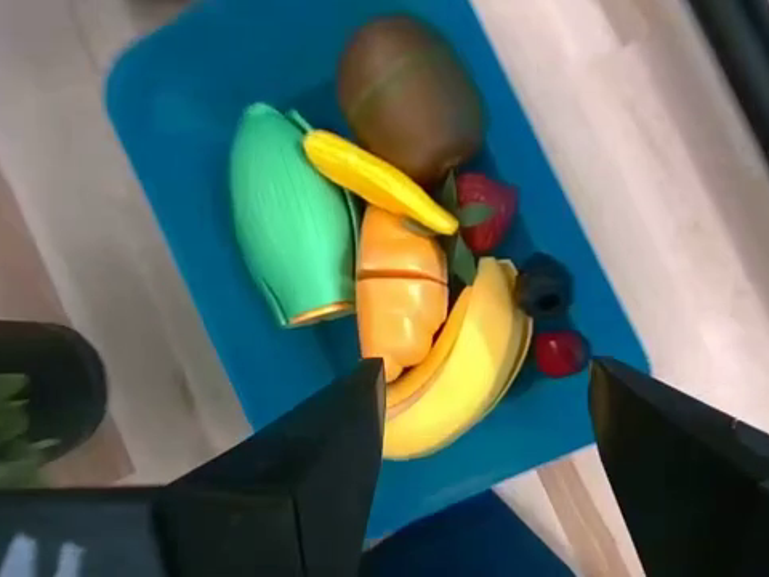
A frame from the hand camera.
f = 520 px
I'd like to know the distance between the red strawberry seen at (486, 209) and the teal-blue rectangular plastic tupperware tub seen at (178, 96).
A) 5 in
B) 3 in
A
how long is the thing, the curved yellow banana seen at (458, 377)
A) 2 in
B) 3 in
B
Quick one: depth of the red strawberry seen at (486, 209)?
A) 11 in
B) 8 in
B
